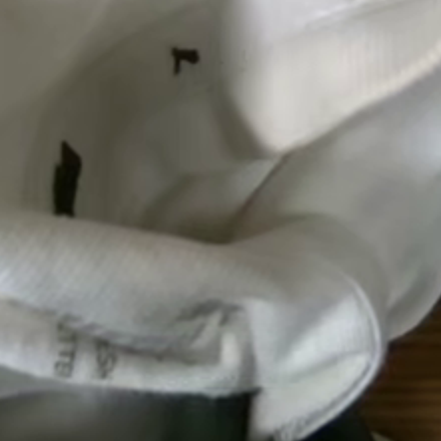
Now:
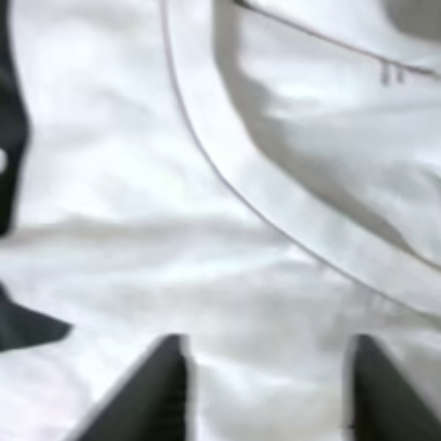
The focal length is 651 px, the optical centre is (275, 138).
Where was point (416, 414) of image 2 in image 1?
on the gripper
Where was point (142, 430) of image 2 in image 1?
on the gripper
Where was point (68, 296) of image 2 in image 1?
out of view
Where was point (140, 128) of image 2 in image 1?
out of view
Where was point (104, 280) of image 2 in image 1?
out of view
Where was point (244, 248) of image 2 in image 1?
out of view
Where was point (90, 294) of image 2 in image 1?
out of view
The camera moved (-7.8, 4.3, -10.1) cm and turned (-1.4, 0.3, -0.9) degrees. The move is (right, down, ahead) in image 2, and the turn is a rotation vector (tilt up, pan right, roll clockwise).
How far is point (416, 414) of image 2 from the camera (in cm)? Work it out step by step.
Match in image 1: it moves with the camera, so can't triangulate
Depth ≈ 6.9 cm
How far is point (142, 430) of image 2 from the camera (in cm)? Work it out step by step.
Match in image 1: it moves with the camera, so can't triangulate
Depth ≈ 6.6 cm
